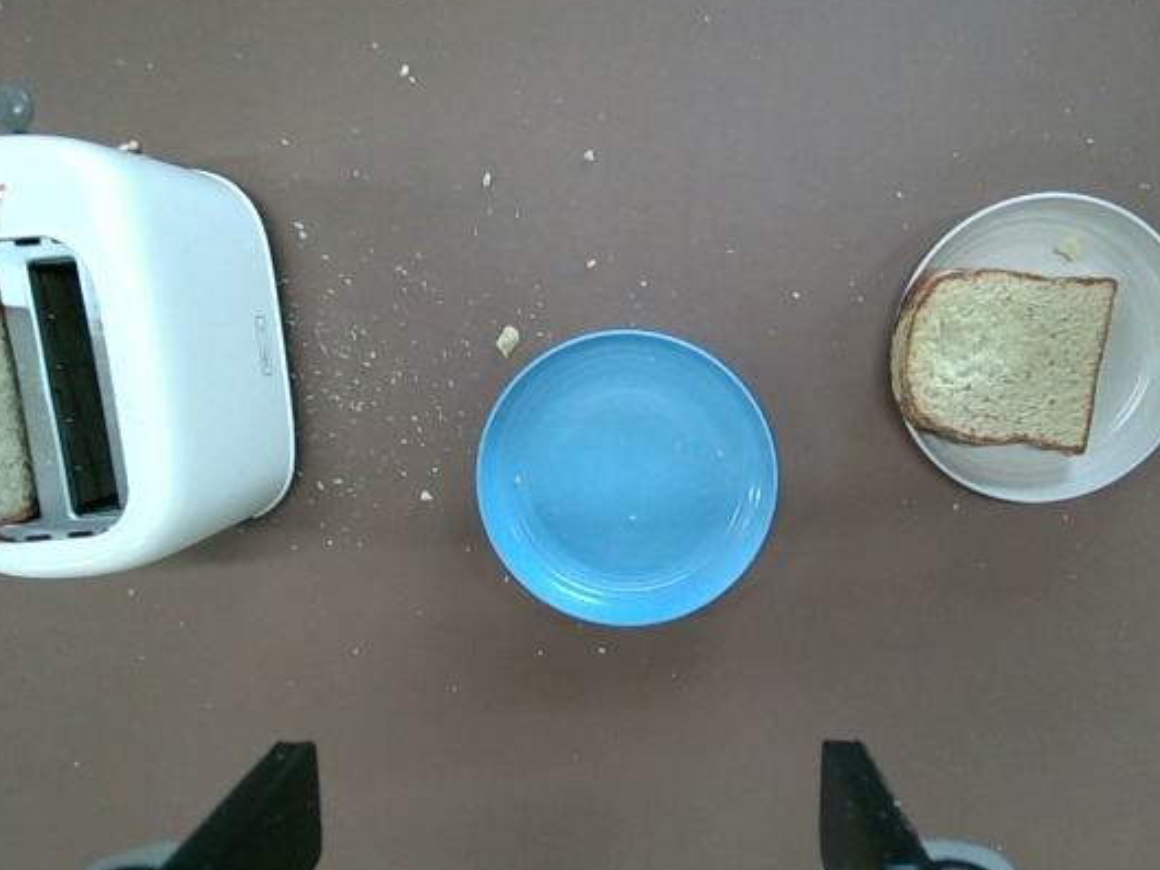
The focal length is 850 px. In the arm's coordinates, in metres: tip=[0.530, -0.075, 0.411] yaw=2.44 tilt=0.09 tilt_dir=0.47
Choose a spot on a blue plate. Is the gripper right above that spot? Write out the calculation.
Blue plate: at (627, 451)
Spot straight below the gripper: (633, 425)
Gap right in the image ~ -0.004 m
Gap up in the image ~ -0.017 m
Image right, in the arm's axes = (cos(yaw), sin(yaw)) = (cos(2.44), sin(2.44)) = (-0.764, 0.645)
Image up, in the arm's axes = (-sin(yaw), cos(yaw)) = (-0.645, -0.764)
Move = gap right * image right + gap up * image up = -0.004 * (-0.764, 0.645) + (-0.017) * (-0.645, -0.764) = (0.014, 0.010) m
Goal = tip + move = (0.530, -0.075) + (0.014, 0.010) = (0.544, -0.065) m
Length of the move = sqrt(0.014**2 + 0.010**2) = 0.017 m
Lined up (within 0.02 m)? 0.017 < 0.02, so yes
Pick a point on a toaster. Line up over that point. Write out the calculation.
Toaster: at (124, 262)
Spot straight below the gripper: (633, 425)
Gap right in the image ~ -0.241 m
Gap up in the image ~ 0.110 m
Image right, in the arm's axes = (cos(yaw), sin(yaw)) = (cos(2.44), sin(2.44)) = (-0.764, 0.645)
Image up, in the arm's axes = (-sin(yaw), cos(yaw)) = (-0.645, -0.764)
Move = gap right * image right + gap up * image up = -0.241 * (-0.764, 0.645) + 0.110 * (-0.645, -0.764) = (0.113, -0.239) m
Goal = tip + move = (0.530, -0.075) + (0.113, -0.239) = (0.643, -0.314) m
Length of the move = sqrt(0.113**2 + (-0.239)**2) = 0.264 m
Lined up before moving (within 0.02 m)? 0.264 >= 0.02, so no
